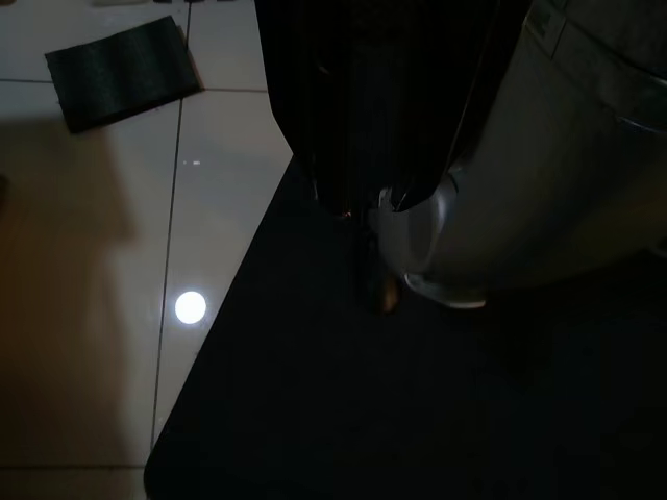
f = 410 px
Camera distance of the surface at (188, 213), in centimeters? 65.1 cm.
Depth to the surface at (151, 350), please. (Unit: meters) 0.596 m.
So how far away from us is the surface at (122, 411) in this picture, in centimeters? 58.1 cm.
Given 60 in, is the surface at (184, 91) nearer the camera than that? Yes.
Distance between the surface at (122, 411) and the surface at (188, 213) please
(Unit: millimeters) 306 mm.
